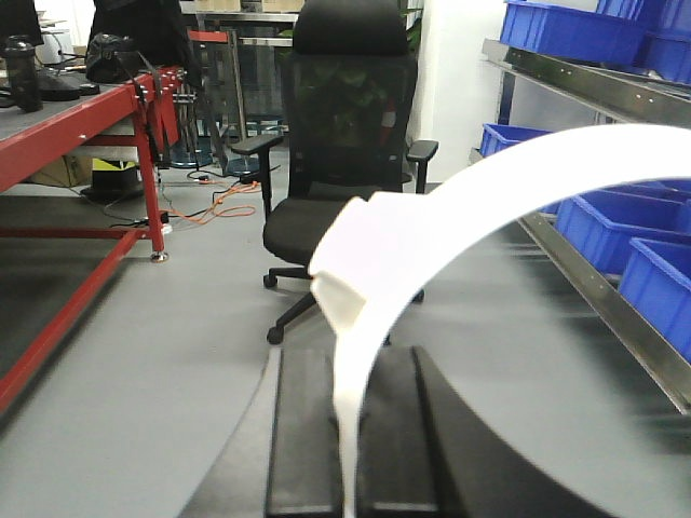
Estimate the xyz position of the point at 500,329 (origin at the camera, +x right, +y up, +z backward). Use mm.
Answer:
(550, -316, -1948)

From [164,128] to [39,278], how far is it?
80.8cm

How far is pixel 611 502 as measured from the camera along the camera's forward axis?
1.320 meters

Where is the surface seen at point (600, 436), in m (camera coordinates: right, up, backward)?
(0.701, -0.540, -1.508)

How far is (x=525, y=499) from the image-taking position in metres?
0.065

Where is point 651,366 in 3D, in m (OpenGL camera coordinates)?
(0.703, -0.288, -1.259)

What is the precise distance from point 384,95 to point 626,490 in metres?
1.416

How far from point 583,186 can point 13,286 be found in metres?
2.497

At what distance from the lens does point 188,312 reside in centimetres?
202.3

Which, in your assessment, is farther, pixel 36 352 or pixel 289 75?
pixel 289 75

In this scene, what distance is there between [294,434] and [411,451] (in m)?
0.018

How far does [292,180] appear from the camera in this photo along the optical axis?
204.9cm

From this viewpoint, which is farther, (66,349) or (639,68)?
(639,68)

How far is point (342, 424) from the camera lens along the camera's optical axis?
88 mm

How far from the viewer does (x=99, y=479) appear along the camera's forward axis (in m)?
1.363

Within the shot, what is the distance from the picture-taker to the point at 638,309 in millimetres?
1394

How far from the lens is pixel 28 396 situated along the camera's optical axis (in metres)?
1.627

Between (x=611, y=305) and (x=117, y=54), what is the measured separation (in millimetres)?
1891

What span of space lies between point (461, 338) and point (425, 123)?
133.6cm

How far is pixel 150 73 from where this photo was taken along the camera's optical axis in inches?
88.01

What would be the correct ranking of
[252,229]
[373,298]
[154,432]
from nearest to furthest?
[373,298] → [154,432] → [252,229]

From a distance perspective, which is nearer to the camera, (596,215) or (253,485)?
(253,485)

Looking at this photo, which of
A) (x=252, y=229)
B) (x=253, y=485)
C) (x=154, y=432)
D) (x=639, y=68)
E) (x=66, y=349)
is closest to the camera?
(x=253, y=485)
